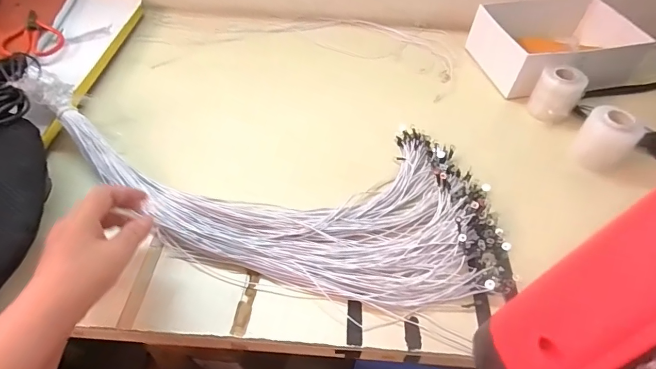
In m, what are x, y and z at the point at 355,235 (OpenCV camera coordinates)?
(0.030, 0.056, 0.436)

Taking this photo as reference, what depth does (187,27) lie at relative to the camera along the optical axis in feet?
2.242

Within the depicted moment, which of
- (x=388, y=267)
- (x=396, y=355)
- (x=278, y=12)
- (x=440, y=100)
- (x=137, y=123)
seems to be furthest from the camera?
(x=278, y=12)

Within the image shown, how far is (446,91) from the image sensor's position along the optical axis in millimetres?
616

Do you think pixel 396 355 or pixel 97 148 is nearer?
pixel 396 355

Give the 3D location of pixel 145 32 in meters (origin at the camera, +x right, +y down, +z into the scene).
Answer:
(-0.303, -0.252, 0.662)

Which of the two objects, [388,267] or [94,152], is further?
[94,152]

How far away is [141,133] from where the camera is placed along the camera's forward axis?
1.746ft

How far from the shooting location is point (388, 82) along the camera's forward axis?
0.653m

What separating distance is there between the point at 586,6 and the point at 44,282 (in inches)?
33.56

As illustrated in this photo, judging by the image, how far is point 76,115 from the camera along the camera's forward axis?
473mm

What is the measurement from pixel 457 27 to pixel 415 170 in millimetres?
391

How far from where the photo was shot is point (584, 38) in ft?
2.323

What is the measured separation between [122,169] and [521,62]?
0.541 meters

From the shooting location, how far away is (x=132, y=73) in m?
0.590

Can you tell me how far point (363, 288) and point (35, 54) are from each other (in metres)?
0.540

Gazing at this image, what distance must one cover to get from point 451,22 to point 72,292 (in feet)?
2.358

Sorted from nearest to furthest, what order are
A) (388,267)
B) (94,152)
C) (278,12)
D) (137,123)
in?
(388,267), (94,152), (137,123), (278,12)

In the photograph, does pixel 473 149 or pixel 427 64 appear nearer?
pixel 473 149

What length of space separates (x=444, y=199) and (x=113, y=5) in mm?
606

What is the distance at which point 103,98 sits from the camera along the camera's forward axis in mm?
547

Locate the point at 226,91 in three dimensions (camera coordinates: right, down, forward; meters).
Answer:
(-0.156, -0.143, 0.611)

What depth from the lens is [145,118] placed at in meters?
0.546
